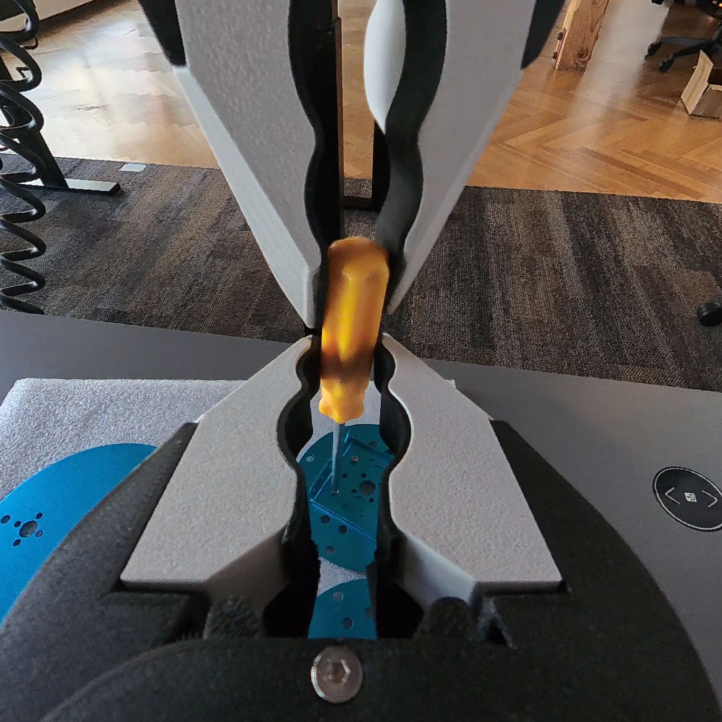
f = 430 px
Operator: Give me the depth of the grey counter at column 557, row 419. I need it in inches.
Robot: 10.0 in
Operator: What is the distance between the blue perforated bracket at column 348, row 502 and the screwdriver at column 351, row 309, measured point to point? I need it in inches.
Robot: 5.3 in
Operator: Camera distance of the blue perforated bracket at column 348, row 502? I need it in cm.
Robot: 21.3 cm
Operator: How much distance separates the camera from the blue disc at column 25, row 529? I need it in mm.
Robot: 204 mm
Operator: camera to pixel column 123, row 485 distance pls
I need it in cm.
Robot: 7.8 cm
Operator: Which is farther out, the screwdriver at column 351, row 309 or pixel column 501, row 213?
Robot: Pixel column 501, row 213
